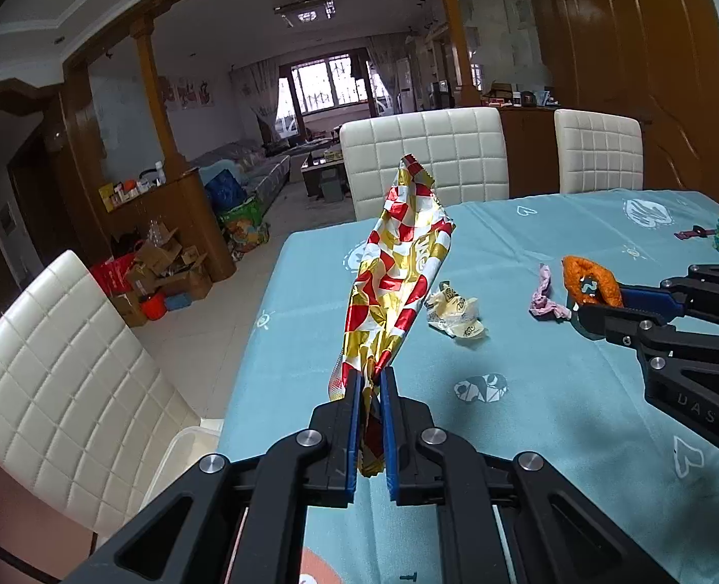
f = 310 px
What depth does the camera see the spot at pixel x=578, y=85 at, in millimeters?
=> approx. 1365 millimeters
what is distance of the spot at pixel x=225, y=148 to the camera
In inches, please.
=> approx. 166.4 inches
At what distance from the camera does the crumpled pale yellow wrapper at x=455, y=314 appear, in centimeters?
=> approx. 32.6 centimeters
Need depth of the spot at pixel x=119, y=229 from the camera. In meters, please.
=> approx. 1.925 meters
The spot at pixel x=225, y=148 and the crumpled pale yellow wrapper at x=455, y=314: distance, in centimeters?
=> approx. 503.0 centimeters
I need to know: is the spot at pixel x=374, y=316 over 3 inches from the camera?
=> yep
